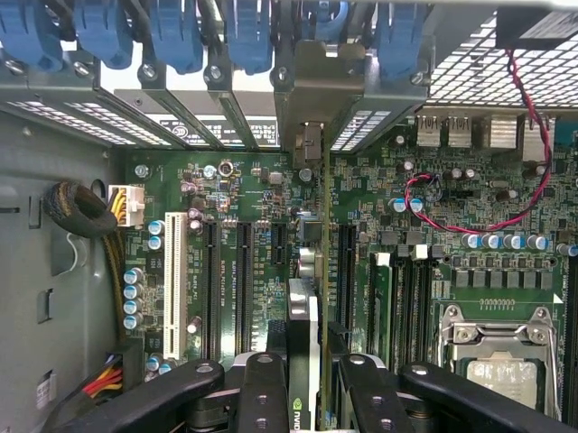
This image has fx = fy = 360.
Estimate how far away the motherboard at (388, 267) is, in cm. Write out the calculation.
Actual size: about 27.4 cm
Edges: (127, 266), (571, 269)
Apparent size = sqrt((571 - 127)^2 + (269 - 266)^2) = 444 px
Depth = focal length * actual size / apparent size = 360 * 27.4 / 444 = 22.2 cm
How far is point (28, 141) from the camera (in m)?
0.145
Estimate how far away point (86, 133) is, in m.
0.173
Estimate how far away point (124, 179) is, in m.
0.217
